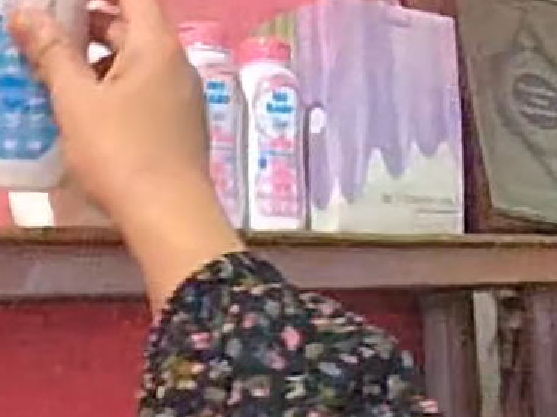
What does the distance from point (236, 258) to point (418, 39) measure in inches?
13.18

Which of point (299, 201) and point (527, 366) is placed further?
point (527, 366)

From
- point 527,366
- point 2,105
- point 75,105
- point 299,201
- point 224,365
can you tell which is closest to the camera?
point 224,365

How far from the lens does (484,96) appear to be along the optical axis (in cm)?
72.9

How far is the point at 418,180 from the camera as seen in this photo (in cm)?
61.9

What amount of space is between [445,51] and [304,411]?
15.80 inches

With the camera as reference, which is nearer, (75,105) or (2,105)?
(75,105)

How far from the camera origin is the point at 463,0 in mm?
757

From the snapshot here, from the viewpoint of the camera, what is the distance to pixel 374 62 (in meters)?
0.611

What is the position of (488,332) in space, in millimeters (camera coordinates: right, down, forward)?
(193, 113, 873)

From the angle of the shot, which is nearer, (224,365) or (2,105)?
(224,365)

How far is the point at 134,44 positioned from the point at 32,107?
0.214ft

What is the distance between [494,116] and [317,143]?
0.619 feet

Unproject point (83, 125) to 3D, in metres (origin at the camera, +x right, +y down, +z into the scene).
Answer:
(-0.077, -0.033, 0.377)

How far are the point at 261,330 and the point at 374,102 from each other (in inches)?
12.54

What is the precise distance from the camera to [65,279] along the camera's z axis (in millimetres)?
508

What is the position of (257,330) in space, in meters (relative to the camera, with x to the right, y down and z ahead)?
(-0.007, 0.040, 0.314)

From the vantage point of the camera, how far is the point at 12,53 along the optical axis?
419 millimetres

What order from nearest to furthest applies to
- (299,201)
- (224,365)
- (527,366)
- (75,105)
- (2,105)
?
1. (224,365)
2. (75,105)
3. (2,105)
4. (299,201)
5. (527,366)

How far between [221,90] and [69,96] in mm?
164

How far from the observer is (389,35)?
0.619 meters

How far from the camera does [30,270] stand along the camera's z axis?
513 millimetres

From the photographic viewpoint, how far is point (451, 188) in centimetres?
62.9
